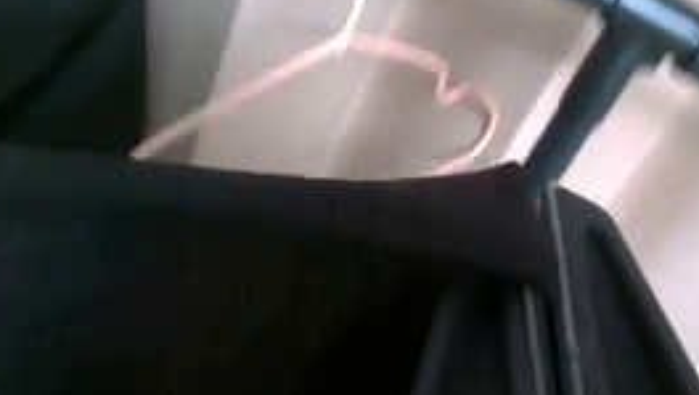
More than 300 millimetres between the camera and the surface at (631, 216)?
yes

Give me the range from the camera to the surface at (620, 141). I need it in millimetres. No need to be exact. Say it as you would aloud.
six hundred seventy-one millimetres

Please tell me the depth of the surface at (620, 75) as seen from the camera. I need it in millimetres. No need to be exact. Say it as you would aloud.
three hundred ninety-seven millimetres

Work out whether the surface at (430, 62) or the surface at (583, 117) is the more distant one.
the surface at (430, 62)

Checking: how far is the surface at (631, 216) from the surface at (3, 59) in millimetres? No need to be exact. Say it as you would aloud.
four hundred eighty-three millimetres

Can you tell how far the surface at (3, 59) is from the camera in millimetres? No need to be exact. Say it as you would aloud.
five hundred eighty-nine millimetres

